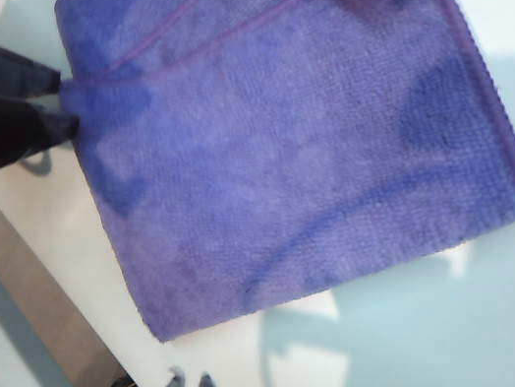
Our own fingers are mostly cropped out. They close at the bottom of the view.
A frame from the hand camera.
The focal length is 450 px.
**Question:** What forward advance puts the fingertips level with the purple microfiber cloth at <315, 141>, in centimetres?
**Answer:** 9.2 cm

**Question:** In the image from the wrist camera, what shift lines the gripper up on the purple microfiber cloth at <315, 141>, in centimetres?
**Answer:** 3.7 cm to the right / 1.5 cm up

